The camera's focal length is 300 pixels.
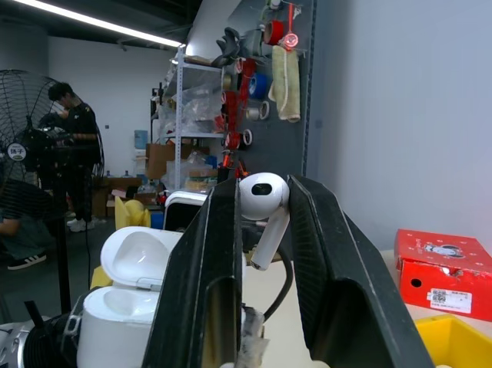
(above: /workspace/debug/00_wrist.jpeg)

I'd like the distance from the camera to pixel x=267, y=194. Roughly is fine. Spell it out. Ten centimetres
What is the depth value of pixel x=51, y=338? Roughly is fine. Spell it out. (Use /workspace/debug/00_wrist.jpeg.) Twenty-five centimetres
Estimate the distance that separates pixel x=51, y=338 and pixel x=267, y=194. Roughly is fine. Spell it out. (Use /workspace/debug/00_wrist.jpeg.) Twenty-six centimetres
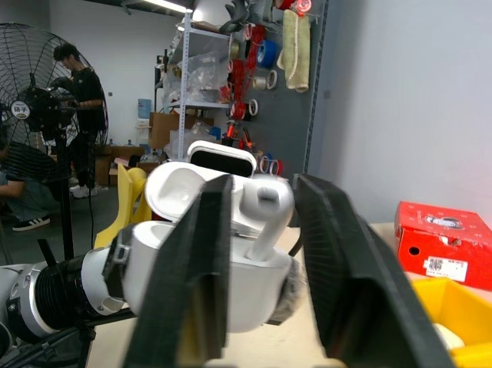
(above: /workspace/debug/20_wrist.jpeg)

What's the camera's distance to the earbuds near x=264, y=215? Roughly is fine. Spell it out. Eleven centimetres
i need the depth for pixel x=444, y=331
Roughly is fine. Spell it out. Thirty-eight centimetres
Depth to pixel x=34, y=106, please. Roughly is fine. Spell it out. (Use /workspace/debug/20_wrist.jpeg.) Ninety-five centimetres
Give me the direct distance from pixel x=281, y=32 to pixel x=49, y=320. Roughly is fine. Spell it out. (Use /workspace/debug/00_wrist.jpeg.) One hundred fourteen centimetres
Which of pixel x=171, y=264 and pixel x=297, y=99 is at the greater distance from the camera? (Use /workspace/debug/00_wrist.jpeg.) Pixel x=297, y=99
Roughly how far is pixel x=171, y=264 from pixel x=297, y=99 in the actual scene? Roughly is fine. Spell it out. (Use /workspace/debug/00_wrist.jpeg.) One hundred three centimetres
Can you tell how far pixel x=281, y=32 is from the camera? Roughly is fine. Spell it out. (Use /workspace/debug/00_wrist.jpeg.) One hundred twelve centimetres
